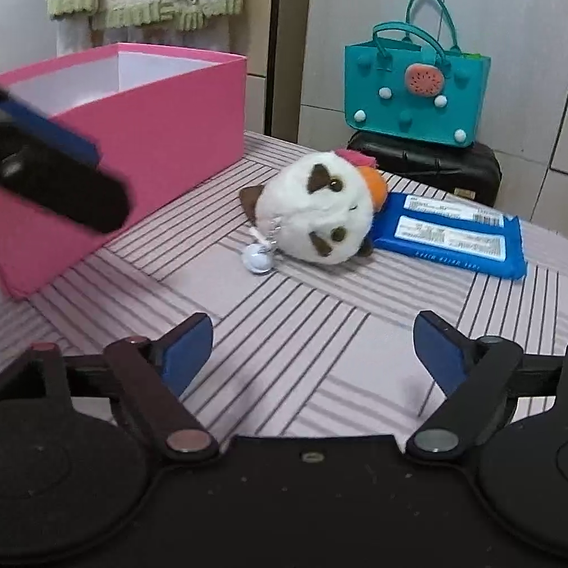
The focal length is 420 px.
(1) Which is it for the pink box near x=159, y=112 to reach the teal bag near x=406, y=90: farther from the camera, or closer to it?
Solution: farther
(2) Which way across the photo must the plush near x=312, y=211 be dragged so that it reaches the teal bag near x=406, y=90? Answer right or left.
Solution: right
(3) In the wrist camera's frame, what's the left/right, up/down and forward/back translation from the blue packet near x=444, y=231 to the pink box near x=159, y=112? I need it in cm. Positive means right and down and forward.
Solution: [-22.8, -9.3, -3.0]
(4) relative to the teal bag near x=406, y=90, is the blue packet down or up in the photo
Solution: down
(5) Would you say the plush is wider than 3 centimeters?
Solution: yep
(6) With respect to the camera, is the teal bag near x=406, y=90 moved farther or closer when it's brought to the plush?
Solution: closer
